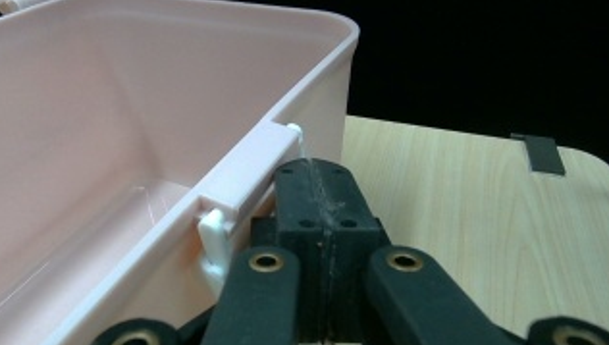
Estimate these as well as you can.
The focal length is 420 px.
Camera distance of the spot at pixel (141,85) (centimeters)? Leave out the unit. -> 24.5
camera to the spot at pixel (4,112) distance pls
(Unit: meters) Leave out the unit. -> 0.191
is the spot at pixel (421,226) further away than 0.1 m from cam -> Yes
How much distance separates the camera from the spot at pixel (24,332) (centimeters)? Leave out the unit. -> 19.2
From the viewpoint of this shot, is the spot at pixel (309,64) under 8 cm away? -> No
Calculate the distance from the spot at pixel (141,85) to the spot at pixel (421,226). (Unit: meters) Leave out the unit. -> 0.189
